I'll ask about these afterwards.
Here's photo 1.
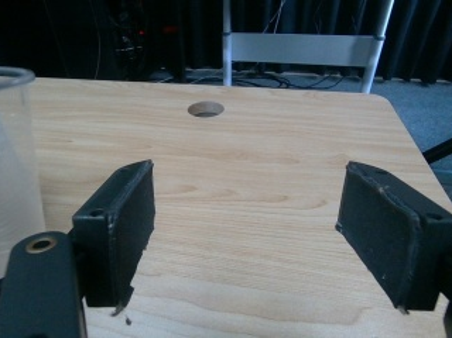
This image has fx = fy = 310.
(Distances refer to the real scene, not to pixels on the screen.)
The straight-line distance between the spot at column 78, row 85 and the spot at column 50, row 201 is 300 mm.
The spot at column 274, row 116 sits 403 mm from the camera.
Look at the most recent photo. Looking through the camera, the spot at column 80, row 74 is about 1487 mm away.
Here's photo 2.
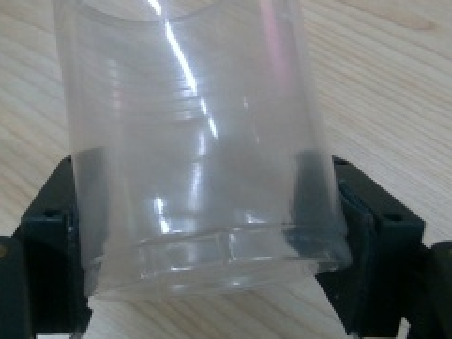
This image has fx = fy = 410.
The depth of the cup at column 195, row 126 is 71 mm.
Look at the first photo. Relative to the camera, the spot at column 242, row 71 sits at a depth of 2166 mm.
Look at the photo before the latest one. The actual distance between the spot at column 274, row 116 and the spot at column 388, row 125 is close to 137 mm.
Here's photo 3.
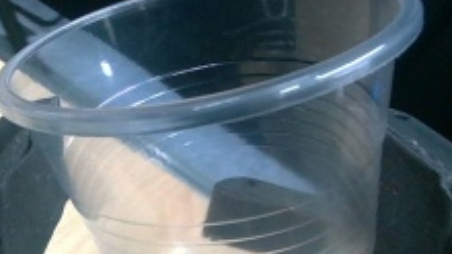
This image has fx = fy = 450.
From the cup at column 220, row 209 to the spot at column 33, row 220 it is 38 mm.
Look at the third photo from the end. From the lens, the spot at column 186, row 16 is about 2038 mm away.
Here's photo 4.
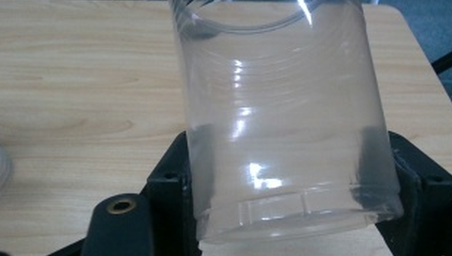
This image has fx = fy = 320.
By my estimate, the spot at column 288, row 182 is 66 mm from the camera.
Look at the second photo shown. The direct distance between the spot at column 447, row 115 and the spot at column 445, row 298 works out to 150 mm.
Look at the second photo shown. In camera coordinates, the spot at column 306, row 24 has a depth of 198 mm.
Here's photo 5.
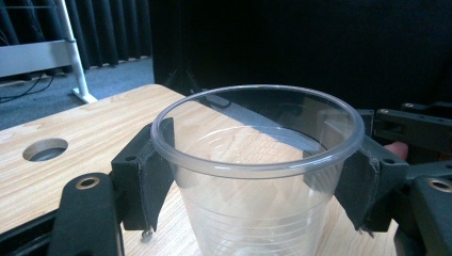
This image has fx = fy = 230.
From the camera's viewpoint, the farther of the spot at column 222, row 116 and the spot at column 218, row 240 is the spot at column 222, row 116.
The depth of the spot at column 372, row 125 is 179 mm.
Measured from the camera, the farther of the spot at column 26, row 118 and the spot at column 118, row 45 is the spot at column 118, row 45.
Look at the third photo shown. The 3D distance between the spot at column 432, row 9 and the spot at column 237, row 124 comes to 975 mm.
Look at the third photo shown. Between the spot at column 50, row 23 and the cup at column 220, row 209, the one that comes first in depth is the cup at column 220, row 209.
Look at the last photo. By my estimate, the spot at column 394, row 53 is 842 mm from the camera.
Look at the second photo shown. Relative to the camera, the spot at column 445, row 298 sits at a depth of 67 mm.
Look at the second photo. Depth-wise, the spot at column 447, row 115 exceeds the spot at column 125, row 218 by 128 mm.
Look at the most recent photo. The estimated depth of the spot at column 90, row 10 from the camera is 1841 mm.
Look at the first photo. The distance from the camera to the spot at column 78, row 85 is 503 mm.
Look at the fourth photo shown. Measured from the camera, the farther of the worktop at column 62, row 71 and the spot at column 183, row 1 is the worktop at column 62, row 71.
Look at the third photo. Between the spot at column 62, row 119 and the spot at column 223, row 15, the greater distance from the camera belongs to the spot at column 223, row 15.
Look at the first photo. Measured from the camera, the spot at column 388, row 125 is 379 mm away.
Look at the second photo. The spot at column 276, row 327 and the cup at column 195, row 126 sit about 108 mm from each other.
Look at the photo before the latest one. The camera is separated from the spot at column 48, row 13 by 448 mm.
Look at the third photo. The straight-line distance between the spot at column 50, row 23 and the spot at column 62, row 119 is 1517 mm.
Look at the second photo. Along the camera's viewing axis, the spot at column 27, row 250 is 68 mm out.
